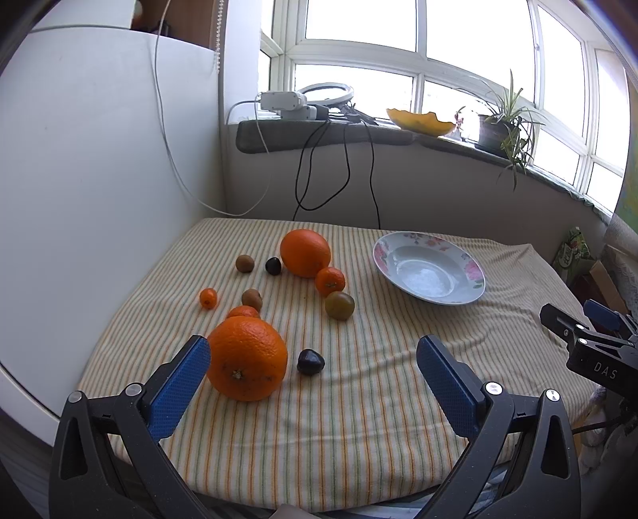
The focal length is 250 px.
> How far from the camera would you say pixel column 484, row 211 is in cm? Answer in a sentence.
It's 55.9 cm away.
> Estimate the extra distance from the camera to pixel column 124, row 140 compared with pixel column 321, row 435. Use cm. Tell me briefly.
6.4 cm.
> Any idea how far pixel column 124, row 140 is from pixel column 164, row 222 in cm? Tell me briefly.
Estimated: 16.8 cm.
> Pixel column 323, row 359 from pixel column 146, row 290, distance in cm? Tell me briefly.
About 27.1 cm, straight-line.
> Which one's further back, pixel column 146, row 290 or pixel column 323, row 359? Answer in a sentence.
It would be pixel column 146, row 290.
